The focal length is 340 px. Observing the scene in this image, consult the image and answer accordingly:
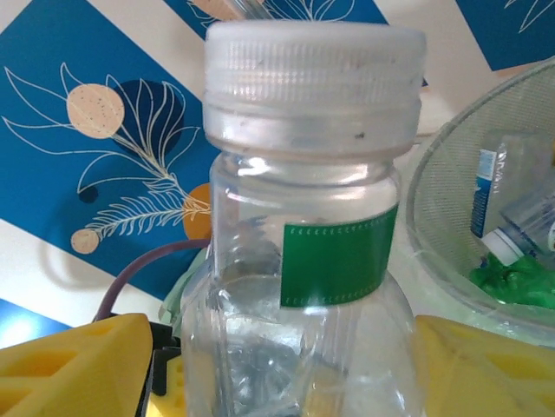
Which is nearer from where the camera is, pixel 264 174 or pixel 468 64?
pixel 264 174

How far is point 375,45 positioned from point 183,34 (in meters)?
0.760

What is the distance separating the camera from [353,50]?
66mm

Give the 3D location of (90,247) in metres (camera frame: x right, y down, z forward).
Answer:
(-0.369, 0.077, 0.674)

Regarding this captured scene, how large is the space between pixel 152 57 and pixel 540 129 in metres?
0.667

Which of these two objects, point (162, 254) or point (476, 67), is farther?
point (162, 254)

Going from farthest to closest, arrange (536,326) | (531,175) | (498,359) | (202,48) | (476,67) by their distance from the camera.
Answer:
(202,48), (476,67), (531,175), (536,326), (498,359)

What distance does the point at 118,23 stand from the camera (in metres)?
0.653

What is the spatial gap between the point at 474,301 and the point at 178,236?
63.2 centimetres

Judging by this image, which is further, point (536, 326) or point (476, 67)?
point (476, 67)

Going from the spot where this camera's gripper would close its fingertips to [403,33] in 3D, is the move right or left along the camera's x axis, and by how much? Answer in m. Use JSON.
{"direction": "right", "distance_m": 0.025}

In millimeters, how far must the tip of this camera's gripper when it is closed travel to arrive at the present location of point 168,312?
650

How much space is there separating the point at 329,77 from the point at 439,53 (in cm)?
66.0

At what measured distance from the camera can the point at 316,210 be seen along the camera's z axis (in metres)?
0.074

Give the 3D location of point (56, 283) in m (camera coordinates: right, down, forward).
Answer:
(-0.424, 0.145, 0.653)

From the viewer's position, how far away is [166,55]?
704mm

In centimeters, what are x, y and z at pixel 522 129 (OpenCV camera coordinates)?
(25.6, -8.2, 35.0)

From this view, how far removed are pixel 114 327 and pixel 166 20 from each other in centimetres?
76.4

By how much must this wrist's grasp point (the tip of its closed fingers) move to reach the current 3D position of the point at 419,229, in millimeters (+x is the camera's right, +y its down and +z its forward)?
(134, -14, 227)

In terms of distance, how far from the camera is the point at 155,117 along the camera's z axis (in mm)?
708

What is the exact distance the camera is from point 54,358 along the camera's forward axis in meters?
0.072

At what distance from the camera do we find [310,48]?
66 millimetres

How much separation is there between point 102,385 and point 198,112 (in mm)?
737

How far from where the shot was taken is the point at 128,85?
0.676 metres

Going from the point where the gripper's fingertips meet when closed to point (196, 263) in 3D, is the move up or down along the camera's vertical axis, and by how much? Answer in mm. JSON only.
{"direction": "down", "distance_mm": 86}

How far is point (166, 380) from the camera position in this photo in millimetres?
143

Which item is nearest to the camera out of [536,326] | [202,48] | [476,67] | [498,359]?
[498,359]
